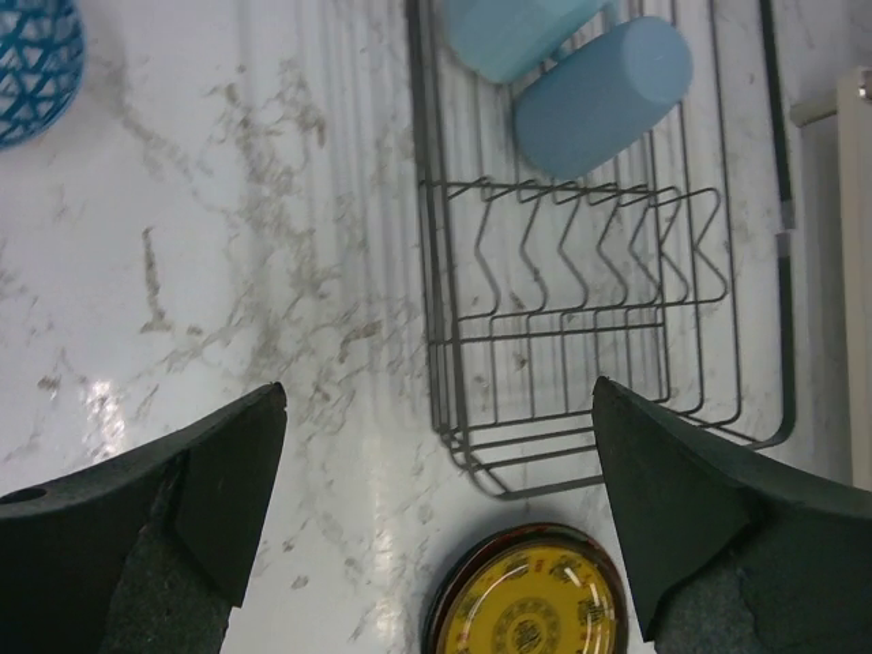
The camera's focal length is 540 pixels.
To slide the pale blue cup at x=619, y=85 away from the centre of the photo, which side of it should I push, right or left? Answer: left
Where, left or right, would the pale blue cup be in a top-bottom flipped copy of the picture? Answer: right
